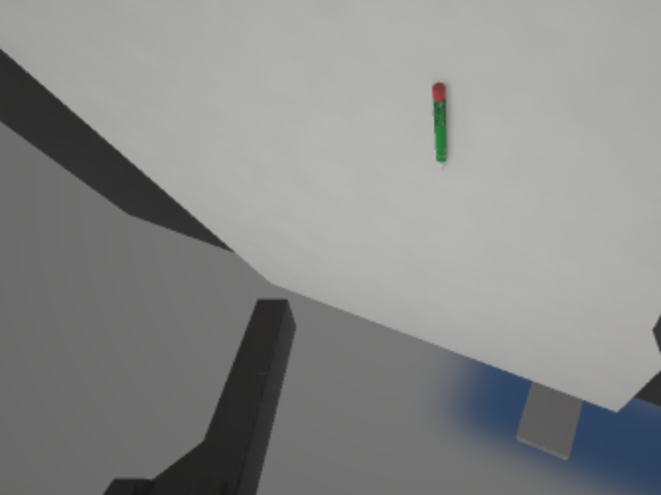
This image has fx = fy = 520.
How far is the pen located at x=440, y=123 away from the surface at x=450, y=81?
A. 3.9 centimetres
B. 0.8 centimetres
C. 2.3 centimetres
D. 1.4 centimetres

A.

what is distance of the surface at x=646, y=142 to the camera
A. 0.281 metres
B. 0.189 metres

A.

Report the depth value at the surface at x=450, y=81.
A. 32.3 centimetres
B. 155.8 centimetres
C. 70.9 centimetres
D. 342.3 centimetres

A.

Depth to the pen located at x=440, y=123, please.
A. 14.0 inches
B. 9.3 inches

A.

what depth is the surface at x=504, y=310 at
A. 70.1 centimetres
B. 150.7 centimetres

A.

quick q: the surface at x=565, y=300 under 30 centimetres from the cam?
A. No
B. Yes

A.

